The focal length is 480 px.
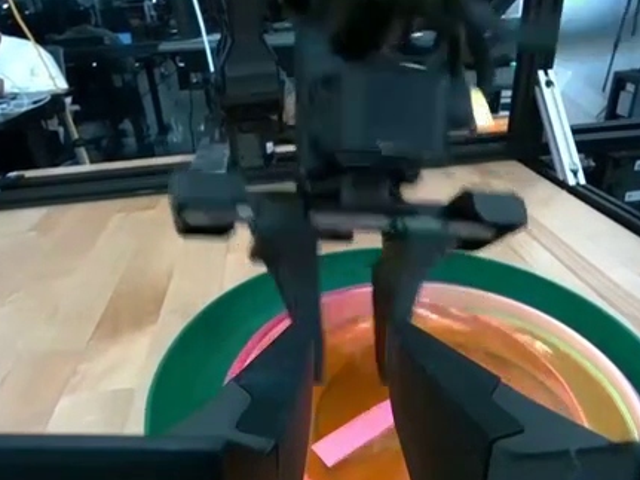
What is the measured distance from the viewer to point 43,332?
35.1cm

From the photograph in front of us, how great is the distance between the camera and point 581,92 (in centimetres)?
299.5

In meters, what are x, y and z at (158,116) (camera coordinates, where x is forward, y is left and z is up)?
(3.111, 1.058, 0.802)

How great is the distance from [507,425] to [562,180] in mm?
569

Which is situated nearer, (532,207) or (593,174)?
(532,207)

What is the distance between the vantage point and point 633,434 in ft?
0.644

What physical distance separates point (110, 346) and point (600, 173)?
641 mm

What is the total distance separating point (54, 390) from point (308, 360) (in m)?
0.280

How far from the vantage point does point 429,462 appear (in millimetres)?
78

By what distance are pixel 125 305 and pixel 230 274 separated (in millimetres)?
90

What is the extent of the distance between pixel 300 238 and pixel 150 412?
110 mm

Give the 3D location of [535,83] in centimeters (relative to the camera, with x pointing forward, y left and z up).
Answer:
(59.7, -26.1, 18.9)

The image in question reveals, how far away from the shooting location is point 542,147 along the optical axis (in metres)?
0.614

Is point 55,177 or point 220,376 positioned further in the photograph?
point 55,177

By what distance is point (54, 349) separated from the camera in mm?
332

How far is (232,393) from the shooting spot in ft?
0.224

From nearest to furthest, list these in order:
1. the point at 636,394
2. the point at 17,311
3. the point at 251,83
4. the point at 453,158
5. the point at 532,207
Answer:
the point at 636,394 < the point at 17,311 < the point at 251,83 < the point at 532,207 < the point at 453,158

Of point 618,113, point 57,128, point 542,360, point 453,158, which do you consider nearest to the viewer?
point 542,360

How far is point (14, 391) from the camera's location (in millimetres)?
295

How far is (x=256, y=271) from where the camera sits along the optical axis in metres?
0.422

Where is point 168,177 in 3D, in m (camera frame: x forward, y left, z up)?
(0.617, 0.197, 0.080)

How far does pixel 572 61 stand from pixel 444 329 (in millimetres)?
3297

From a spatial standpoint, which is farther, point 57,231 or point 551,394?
point 57,231
